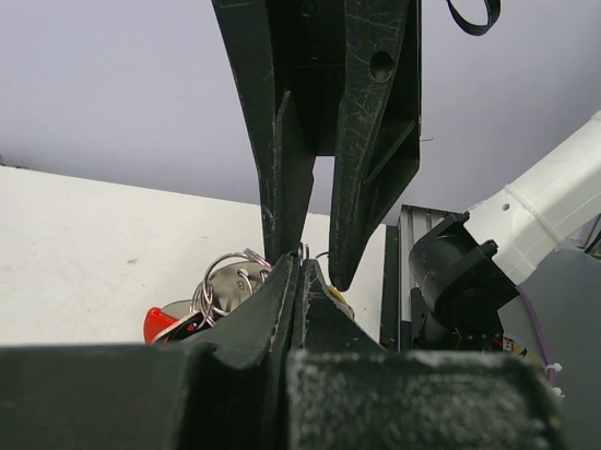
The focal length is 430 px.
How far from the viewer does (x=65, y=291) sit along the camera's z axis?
0.500 m

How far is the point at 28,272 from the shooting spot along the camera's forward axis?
0.523 meters

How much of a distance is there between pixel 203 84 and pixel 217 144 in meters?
0.098

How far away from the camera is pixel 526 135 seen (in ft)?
1.968

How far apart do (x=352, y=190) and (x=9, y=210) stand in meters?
0.657

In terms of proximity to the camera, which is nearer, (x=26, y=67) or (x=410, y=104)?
(x=410, y=104)

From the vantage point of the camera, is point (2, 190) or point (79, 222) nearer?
point (79, 222)

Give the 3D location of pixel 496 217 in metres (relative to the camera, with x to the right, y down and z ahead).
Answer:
(0.163, -0.006, 0.352)

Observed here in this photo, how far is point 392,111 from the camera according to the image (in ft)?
0.579

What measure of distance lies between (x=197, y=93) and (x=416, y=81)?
561mm

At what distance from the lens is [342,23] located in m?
0.151

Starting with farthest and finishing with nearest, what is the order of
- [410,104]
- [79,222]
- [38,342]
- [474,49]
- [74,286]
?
[79,222], [474,49], [74,286], [38,342], [410,104]

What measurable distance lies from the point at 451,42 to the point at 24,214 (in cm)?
64.6

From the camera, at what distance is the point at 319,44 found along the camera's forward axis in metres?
0.157

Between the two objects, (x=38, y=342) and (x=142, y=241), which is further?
(x=142, y=241)

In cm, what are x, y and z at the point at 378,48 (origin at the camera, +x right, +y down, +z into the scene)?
(2.6, -5.9, 14.2)

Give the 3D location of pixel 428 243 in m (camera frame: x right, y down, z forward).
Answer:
(0.118, 0.016, 0.390)

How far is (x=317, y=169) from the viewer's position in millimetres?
697

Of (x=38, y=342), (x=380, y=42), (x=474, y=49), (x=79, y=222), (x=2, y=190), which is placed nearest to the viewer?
(x=380, y=42)

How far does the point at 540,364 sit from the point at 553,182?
0.737ft

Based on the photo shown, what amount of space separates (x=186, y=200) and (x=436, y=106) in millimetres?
406

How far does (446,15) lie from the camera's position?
542 millimetres

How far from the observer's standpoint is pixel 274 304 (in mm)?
100
